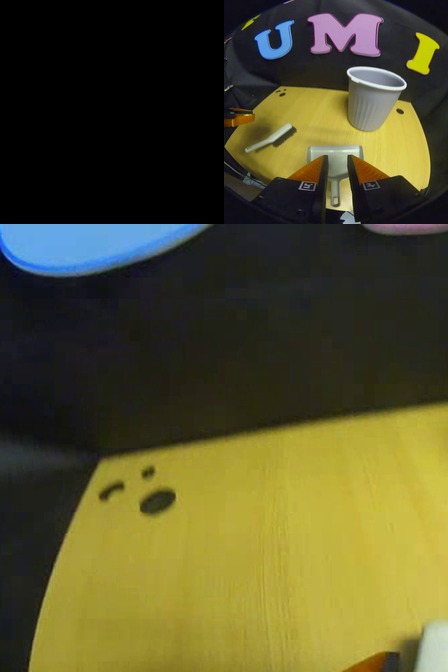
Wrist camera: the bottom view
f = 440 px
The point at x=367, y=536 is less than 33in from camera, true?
yes

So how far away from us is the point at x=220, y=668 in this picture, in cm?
~32.8cm

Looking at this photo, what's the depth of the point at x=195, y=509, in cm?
~50.6cm

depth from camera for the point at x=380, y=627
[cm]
~31.4cm

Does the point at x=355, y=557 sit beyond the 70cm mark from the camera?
no

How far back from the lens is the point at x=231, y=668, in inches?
~12.8in

